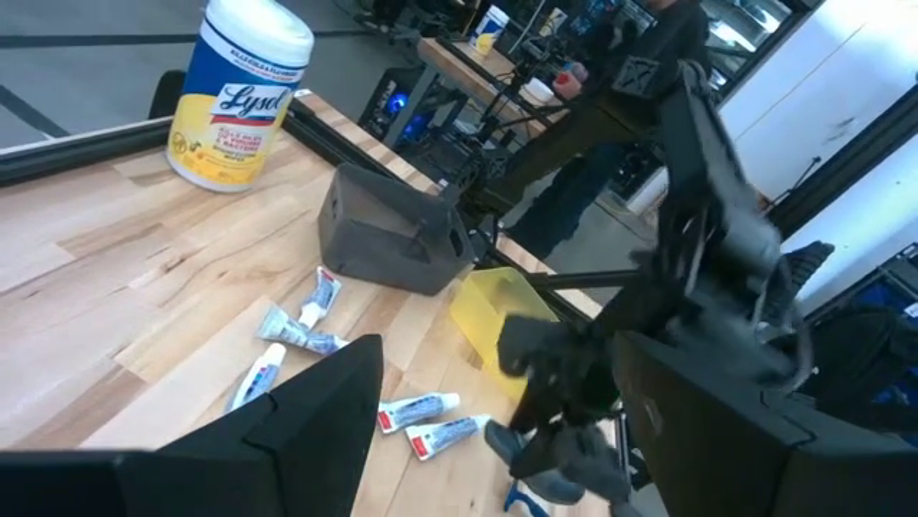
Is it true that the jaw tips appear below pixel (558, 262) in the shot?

yes

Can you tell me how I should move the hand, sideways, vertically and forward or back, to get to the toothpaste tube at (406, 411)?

left 6.9 cm; down 25.3 cm; forward 30.3 cm

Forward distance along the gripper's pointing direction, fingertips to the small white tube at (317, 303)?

37.5 cm

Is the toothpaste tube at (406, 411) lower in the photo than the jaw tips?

yes

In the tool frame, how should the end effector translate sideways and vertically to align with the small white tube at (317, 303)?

left 17.3 cm; down 16.4 cm

